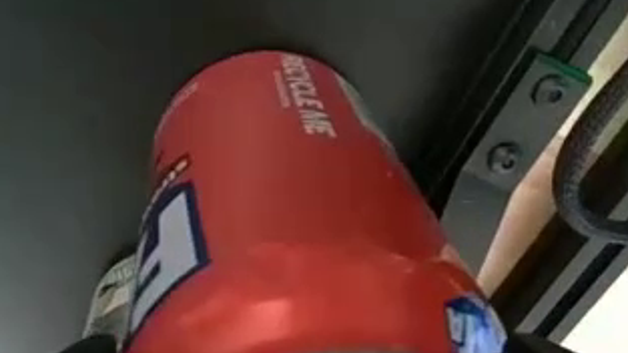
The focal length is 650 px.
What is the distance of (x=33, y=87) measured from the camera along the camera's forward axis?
0.581 feet

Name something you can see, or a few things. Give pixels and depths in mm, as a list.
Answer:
- smooth red can (295, 331): 82 mm

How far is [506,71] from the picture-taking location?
0.586 feet

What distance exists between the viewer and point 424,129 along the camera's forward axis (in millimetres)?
198

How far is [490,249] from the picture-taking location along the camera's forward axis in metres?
0.194

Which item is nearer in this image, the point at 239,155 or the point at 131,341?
the point at 131,341

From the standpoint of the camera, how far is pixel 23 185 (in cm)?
18.9

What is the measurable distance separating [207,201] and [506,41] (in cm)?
11.0

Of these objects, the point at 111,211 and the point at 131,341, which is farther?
the point at 111,211

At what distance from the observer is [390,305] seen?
86mm

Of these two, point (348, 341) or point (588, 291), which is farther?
point (588, 291)

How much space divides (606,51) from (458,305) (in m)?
0.122

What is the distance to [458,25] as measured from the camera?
0.186 meters

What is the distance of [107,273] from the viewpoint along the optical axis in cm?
20.0

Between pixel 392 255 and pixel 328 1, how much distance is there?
10.4 cm

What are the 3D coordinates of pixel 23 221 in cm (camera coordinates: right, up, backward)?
(-9.1, -1.4, -19.5)

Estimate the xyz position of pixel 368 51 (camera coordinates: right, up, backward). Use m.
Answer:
(0.014, 0.034, -0.186)
